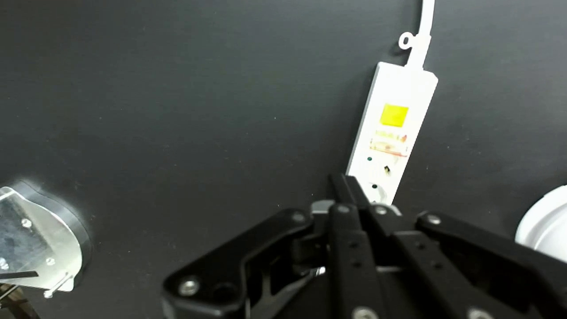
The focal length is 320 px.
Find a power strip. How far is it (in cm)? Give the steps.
Position in the image: (403, 91)
Edge pixels: (370, 88), (427, 110)
Span in pixels = √((427 - 370)² + (110 - 88)²) = 61 px
True span ≈ 5.5 cm
Distance from the camera = focal length · true span / span in pixels = 320 · 5.5 / 61 = 28.9 cm
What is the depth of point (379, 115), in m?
0.304
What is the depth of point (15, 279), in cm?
54.3
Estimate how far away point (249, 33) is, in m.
0.326
